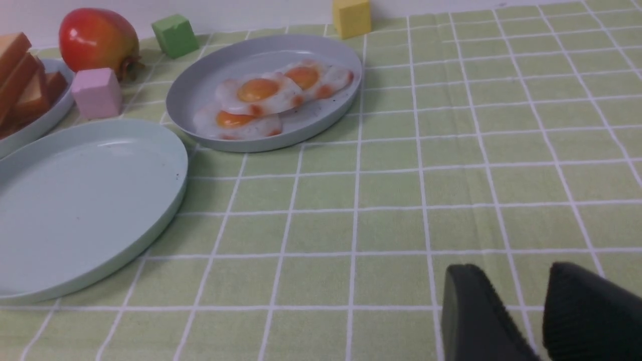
### Where along the depth axis is the spot at (590,159), counting from the camera in cm? Round it. Leave out the unit.
33

### Between the spot at (219,223) and the spot at (590,159), how far is it in cm? Round it. Leave out the unit.
27

### Distance from camera to the spot at (219,223): does it exceed 60 centimeters? Answer yes or no.
No

### Give an estimate of the distance between the spot at (239,202) and the spot at (50,107). Answer in cm. Round it. Leave out the unit.
24

### whats closer to the camera the spot at (239,202) or the spot at (50,107)
spot at (239,202)

### Guess how far the spot at (36,24) is from the lens. Answer in cm. Round it. Leave out the unit.
59

### Looking at this photo, is the spot at (11,76) or the spot at (496,199) farther from where the picture was taken?
spot at (11,76)

